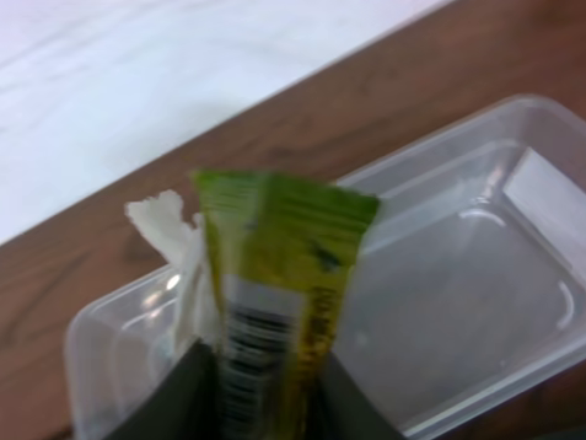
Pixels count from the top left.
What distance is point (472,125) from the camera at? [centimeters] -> 25 cm
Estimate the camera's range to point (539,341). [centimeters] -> 27 cm
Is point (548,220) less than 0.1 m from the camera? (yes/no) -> No
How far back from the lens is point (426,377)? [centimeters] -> 27 cm
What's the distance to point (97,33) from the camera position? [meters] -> 0.28 m
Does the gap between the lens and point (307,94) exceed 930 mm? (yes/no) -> No
